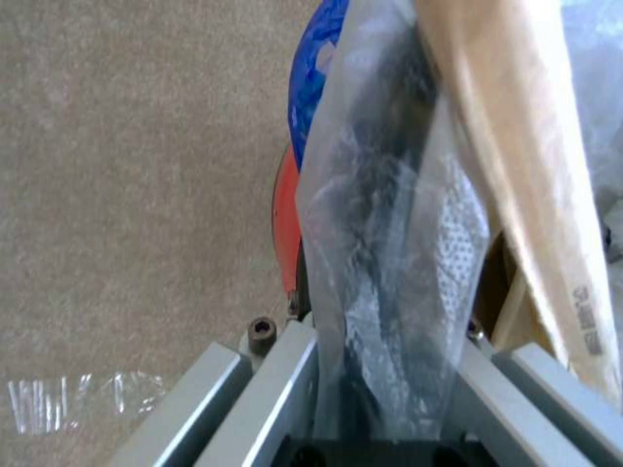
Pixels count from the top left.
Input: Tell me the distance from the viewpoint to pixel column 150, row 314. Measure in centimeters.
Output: 37.7
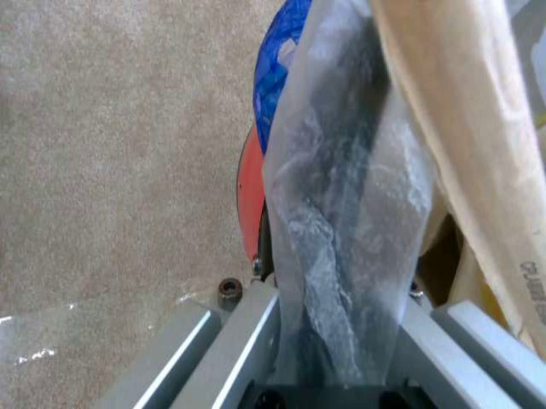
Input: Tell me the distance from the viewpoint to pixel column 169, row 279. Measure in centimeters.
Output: 37.3
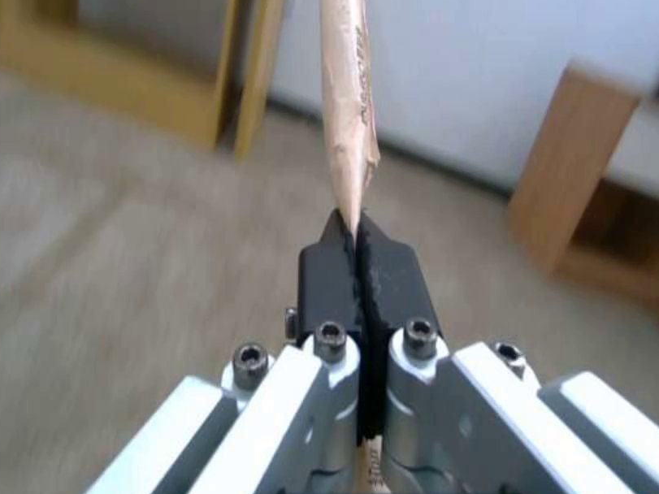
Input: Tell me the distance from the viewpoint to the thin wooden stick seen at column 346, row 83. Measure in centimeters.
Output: 13.3
